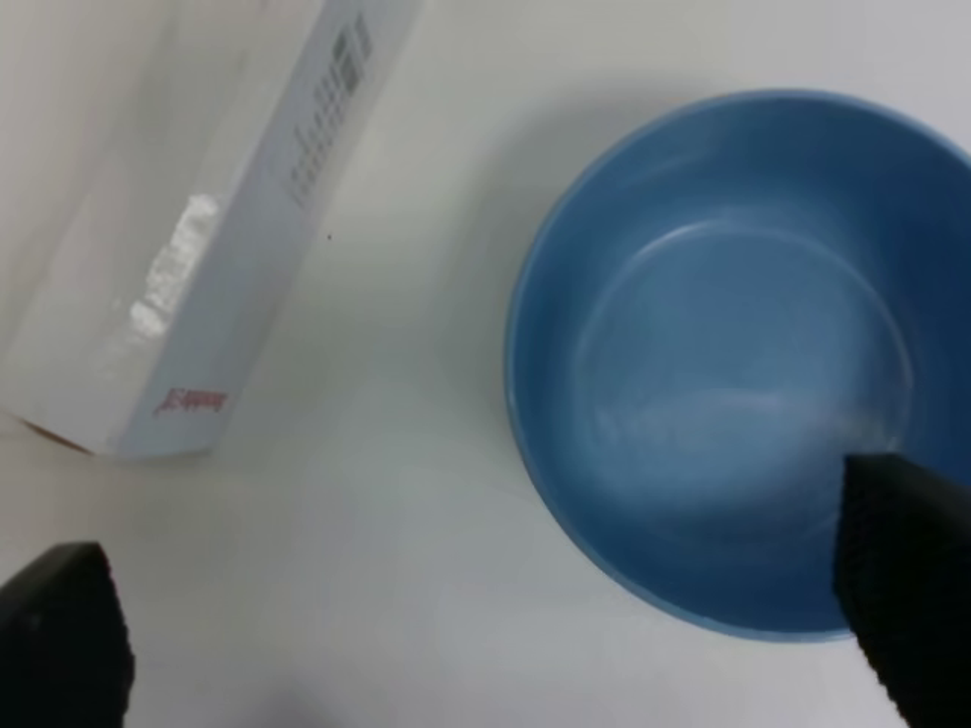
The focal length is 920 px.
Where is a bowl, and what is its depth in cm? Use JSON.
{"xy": [730, 366], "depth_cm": 25.2}
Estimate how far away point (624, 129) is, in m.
0.269
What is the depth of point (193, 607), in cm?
25.6
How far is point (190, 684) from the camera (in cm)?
25.2
